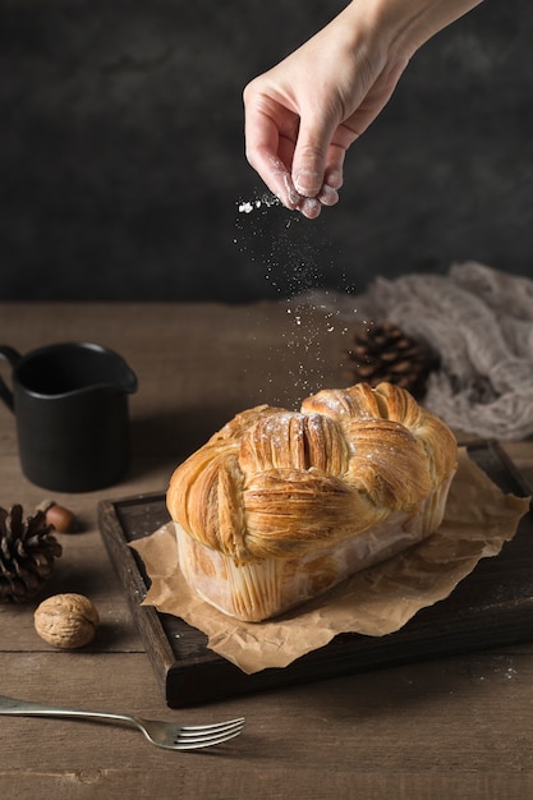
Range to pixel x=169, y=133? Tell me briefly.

57.5 in or so.

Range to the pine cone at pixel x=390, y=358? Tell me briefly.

52.8 in or so.

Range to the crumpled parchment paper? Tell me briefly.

40.7 in or so.

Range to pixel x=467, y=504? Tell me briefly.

44.2 in or so.

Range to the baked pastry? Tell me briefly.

39.3 in or so.

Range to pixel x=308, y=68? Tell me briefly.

43.2 in or so.

